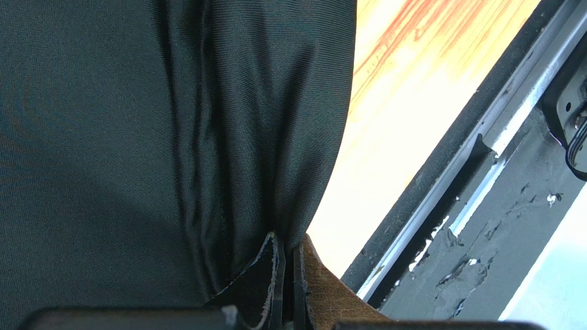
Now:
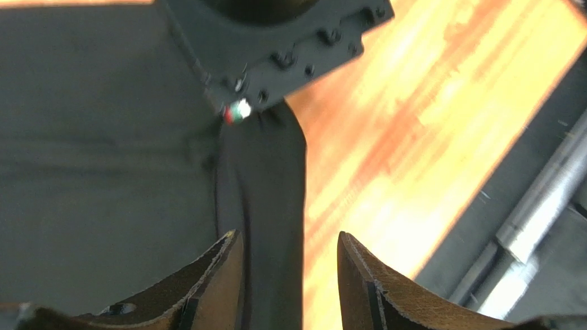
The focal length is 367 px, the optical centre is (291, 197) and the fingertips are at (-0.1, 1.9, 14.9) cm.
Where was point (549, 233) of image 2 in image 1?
[519, 133]
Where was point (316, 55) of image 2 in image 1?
out of view
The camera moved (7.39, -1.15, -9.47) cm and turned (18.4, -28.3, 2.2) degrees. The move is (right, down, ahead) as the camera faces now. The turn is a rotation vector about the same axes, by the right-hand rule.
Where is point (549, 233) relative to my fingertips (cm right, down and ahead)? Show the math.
Same point in image 1: (519, 133)
Lens distortion: small
With the camera's turn undone = (519, 133) rotated by (-18.4, 28.3, -2.2) degrees = (918, 232)
Disparity in x = 918 - 549 = 369 px
Pixels from centre = 918 - 291 = 627 px
Depth = (focal length * move right - pixels from centre * move ahead) / disparity = (367 * 7.39 - 627 * (-9.47)) / 369 = (2712.13 - (-5937.69)) / 369 = 8649.82 / 369 = 23.4 cm
Right of the camera ~ 16.7 cm
Down from the camera ~ 2.4 cm
Offset = (right, down, depth) - fingertips = (16.7, 2.4, 23.4) - (-0.1, 1.9, 14.9) = (16.8, 0.5, 8.5) cm
Would closing now pinch that exact spot? no
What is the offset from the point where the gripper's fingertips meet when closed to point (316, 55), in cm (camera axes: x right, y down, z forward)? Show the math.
Same point in image 1: out of view, so can't triangulate
Depth by eye ~ 14.0 cm
Right of the camera = (x - centre x) * depth / focal length = (316 - 291) * 14.0 / 367 = 1.0 cm
Down from the camera = (y - centre y) * depth / focal length = (55 - 197) * 14.0 / 367 = -5.4 cm
Offset = (right, down, depth) - fingertips = (1.0, -5.4, 14.0) - (-0.1, 1.9, 14.9) = (1.1, -7.3, -0.9) cm
Would closing now pinch that exact spot? no
